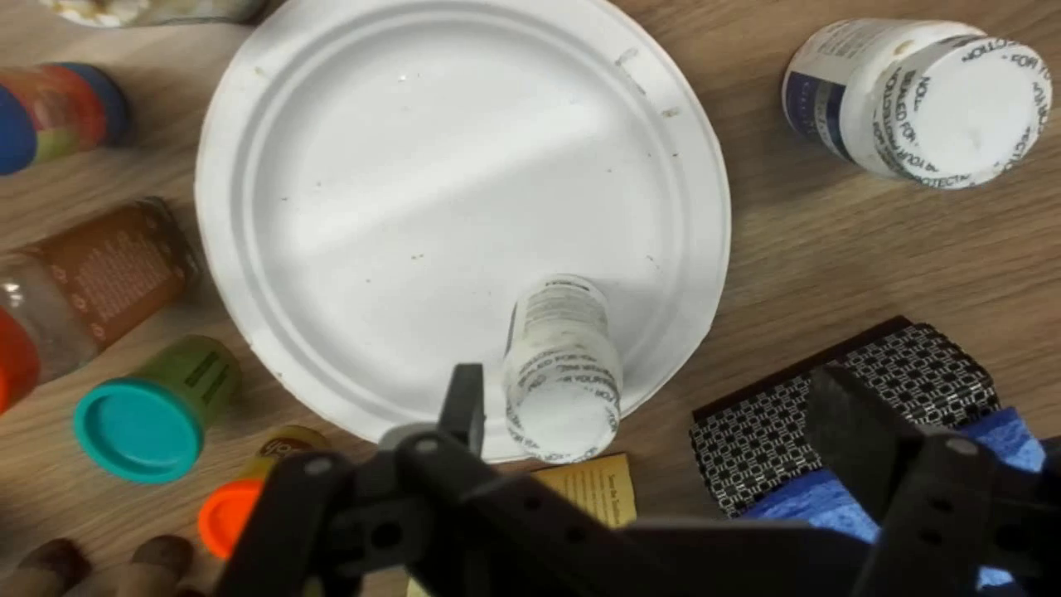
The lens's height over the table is ten inches.
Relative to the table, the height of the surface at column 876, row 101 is three inches.
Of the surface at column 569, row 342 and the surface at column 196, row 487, the surface at column 569, row 342 is higher.
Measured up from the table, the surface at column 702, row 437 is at one inch.
